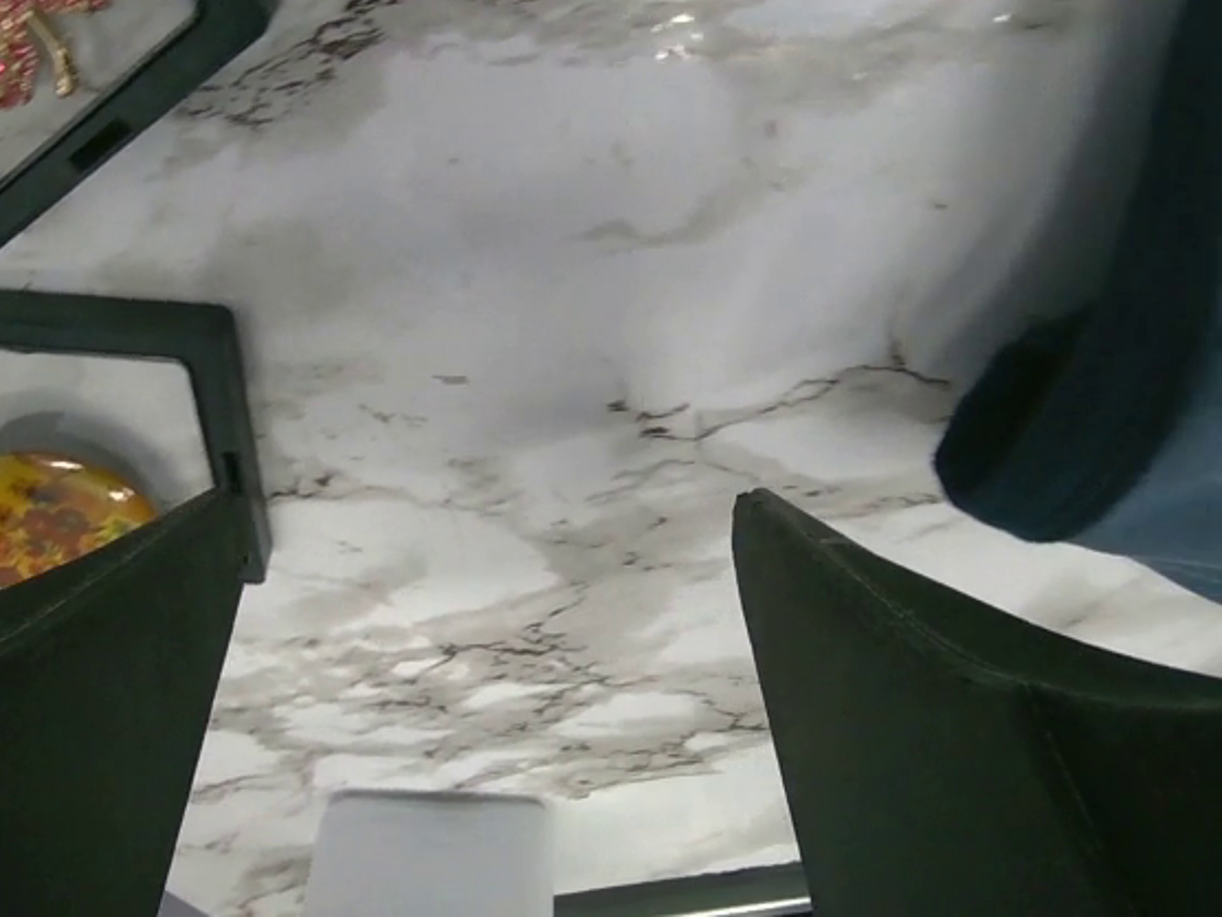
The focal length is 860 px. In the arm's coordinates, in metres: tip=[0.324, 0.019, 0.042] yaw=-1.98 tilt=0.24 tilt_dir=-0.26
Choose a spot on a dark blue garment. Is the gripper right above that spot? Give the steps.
Dark blue garment: pixel (1082, 443)
Going straight down, the gripper lands at: (498, 407)
Gap right in the image ~ 0.092 m
Gap up in the image ~ 0.020 m, after correcting for the viewing angle (in raw pixels, the point is below the landing spot)
Image right, in the arm's axes = (cos(yaw), sin(yaw)) = (cos(-1.98), sin(-1.98)) = (-0.398, -0.917)
Image up, in the arm's axes = (-sin(yaw), cos(yaw)) = (0.917, -0.398)
Move = gap right * image right + gap up * image up = 0.092 * (-0.398, -0.917) + 0.020 * (0.917, -0.398) = (-0.018, -0.092) m
New position = tip + move = (0.324, 0.019) + (-0.018, -0.092) = (0.306, -0.073) m
Distance to move = sqrt((-0.018)**2 + (-0.092)**2) = 0.094 m
Lined up (within 0.02 m)? 0.094 >= 0.02, so no
